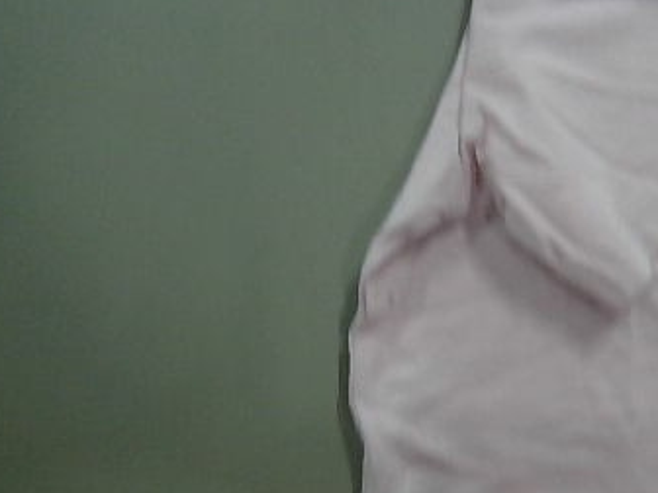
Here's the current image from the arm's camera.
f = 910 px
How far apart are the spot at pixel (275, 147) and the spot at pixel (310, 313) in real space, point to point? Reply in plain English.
2.5 in or so.
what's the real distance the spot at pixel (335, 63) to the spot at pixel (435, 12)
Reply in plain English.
1.7 in
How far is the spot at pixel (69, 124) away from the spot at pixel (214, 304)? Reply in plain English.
Somewhere around 3.4 in.
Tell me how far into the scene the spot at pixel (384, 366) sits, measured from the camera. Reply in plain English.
Its depth is about 12.5 in.
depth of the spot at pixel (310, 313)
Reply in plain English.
Its depth is about 13.0 in.
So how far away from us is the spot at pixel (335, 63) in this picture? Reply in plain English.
That's 13.8 in.
